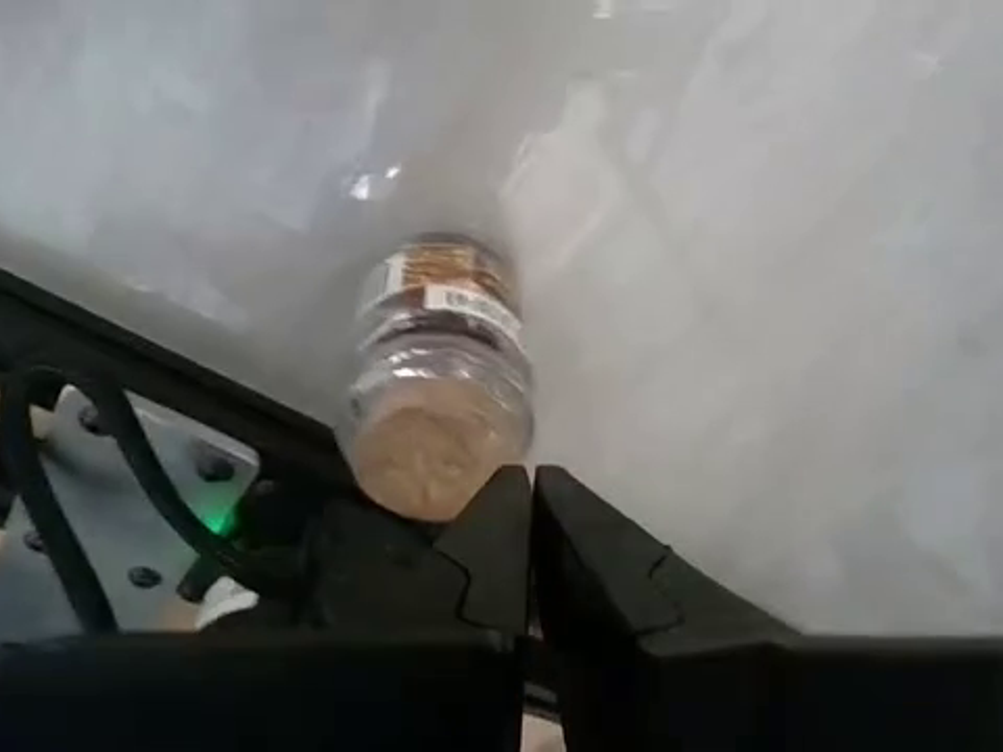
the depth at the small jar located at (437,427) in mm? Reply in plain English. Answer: Somewhere near 119 millimeters.
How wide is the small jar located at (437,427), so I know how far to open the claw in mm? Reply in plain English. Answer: 33 millimeters, roughly.
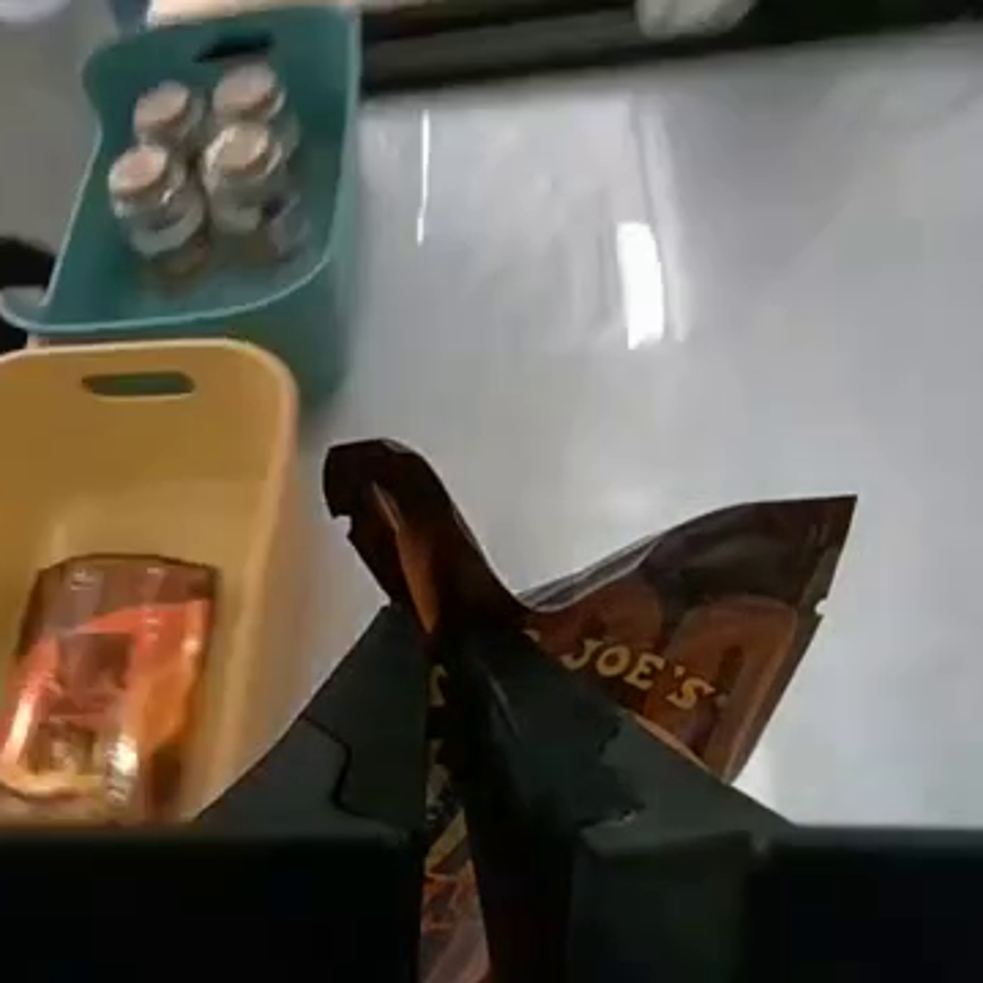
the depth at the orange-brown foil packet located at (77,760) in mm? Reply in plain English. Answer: Somewhere near 295 millimeters.
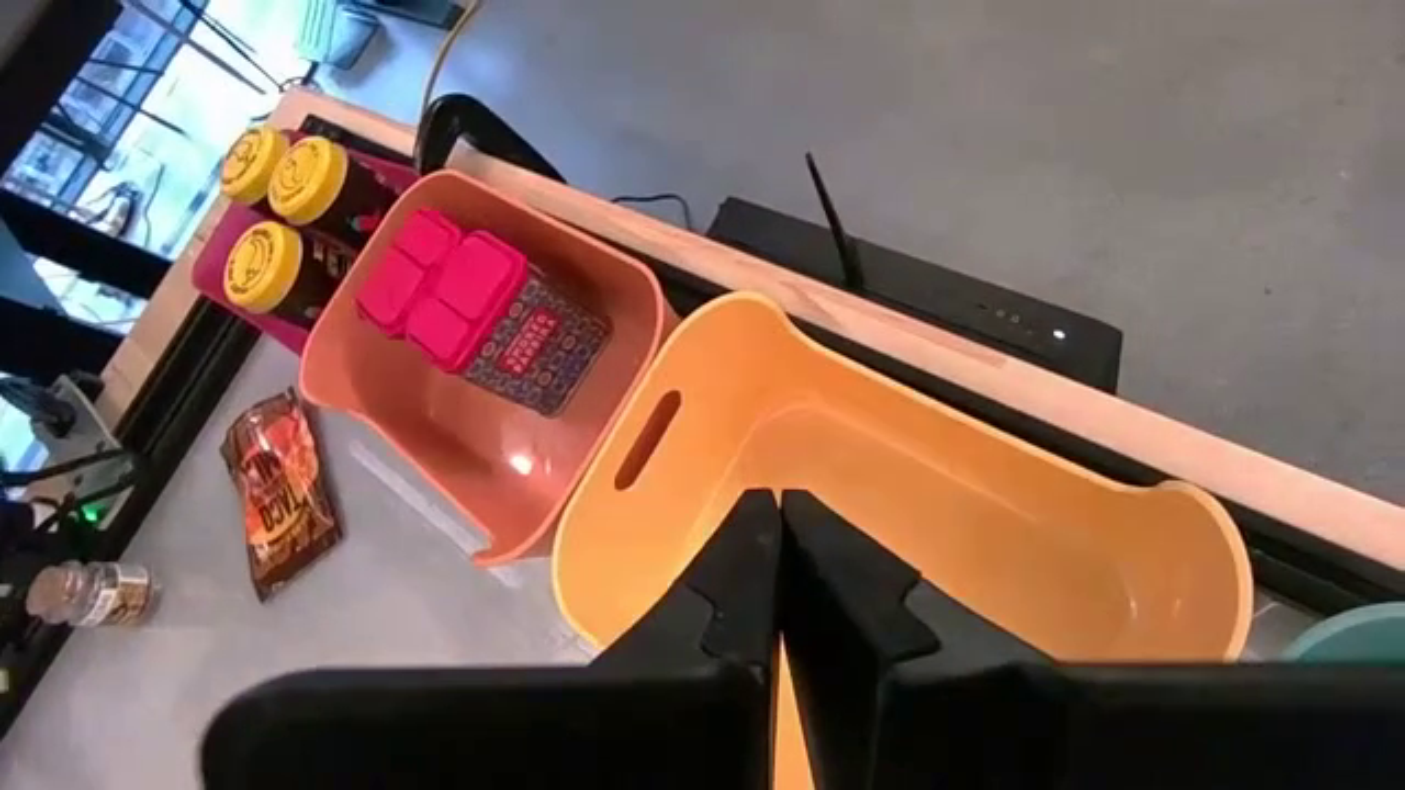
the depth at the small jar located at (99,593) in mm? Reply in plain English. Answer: Somewhere near 470 millimeters.
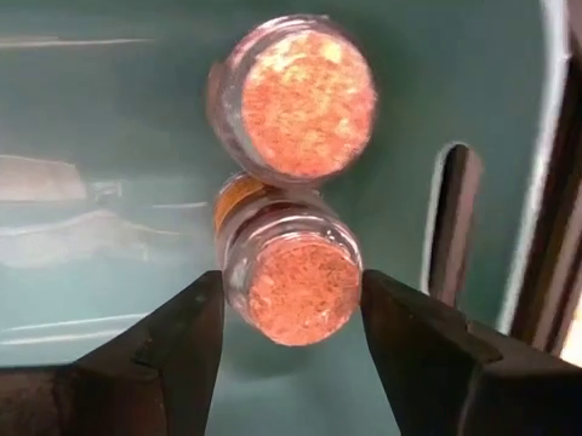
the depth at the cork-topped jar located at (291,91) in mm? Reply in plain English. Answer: Somewhere near 82 millimeters.
